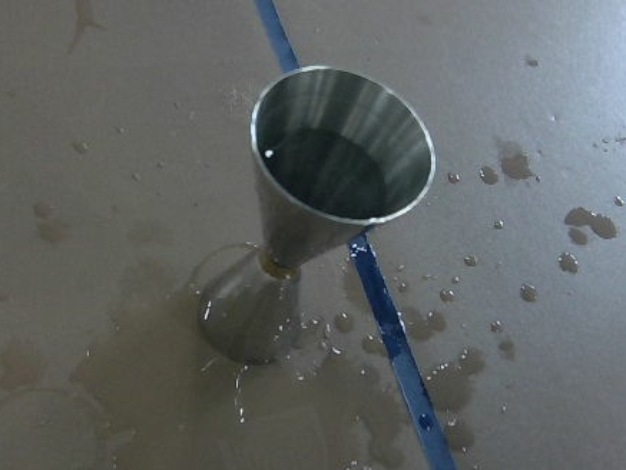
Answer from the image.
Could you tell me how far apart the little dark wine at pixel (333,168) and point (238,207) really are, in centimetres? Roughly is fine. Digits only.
10

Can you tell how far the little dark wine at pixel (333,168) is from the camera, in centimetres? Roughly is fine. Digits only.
19

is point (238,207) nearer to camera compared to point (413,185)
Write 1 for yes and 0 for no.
0

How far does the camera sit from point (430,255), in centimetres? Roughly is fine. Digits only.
30

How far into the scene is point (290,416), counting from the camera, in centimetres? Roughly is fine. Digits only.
25

